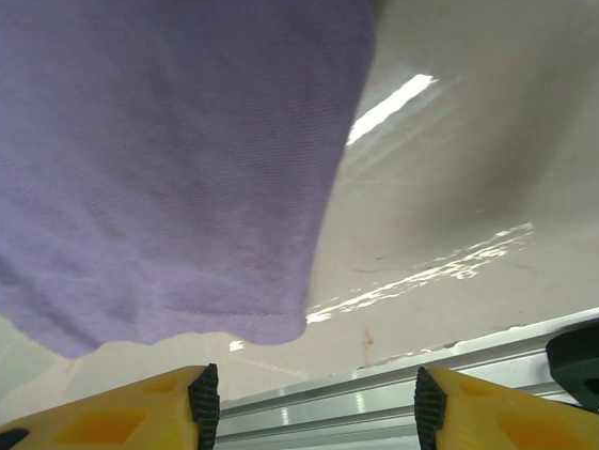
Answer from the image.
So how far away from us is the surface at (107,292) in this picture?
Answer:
15.8 cm
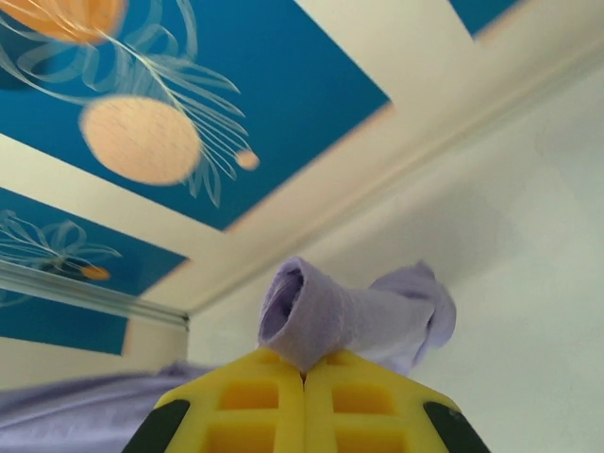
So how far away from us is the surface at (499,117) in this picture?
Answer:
55.0 cm
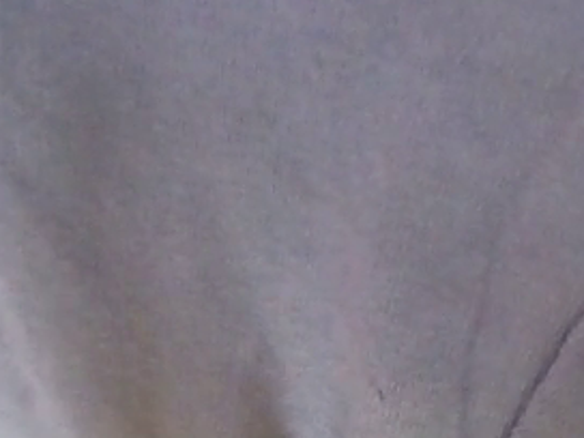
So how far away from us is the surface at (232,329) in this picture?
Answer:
9.1 cm
